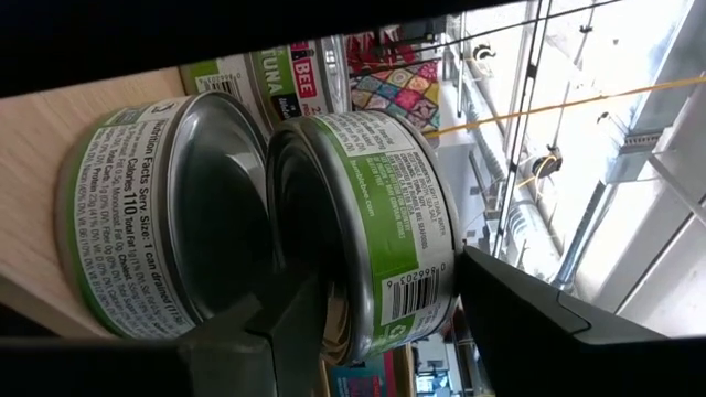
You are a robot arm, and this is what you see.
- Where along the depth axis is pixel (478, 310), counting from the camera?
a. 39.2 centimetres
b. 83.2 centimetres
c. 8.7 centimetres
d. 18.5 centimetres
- c. 8.7 centimetres
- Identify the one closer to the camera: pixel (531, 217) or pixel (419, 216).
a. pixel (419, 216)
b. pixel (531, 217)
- a. pixel (419, 216)
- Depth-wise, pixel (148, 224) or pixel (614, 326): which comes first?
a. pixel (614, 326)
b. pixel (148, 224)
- a. pixel (614, 326)
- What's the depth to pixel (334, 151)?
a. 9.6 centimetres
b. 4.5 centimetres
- a. 9.6 centimetres
